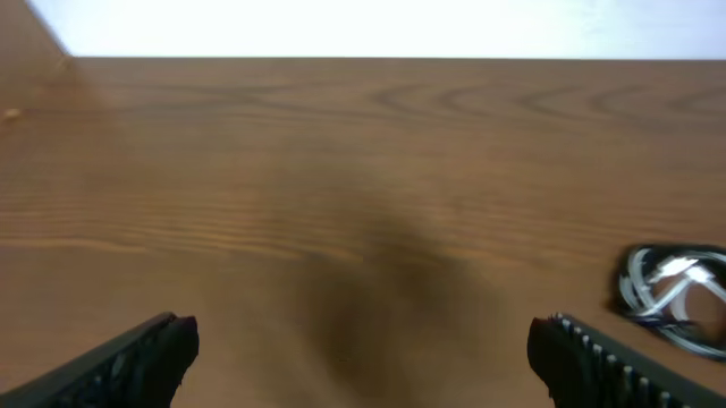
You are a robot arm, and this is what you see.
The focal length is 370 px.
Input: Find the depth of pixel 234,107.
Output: Approximately 20.1 in
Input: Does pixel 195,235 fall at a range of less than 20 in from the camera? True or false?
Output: True
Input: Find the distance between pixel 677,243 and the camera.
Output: Approximately 14.3 in
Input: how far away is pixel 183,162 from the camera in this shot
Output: Approximately 17.7 in
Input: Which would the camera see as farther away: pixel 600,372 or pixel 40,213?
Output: Pixel 40,213
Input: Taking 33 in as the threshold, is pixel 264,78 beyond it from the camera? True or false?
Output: False
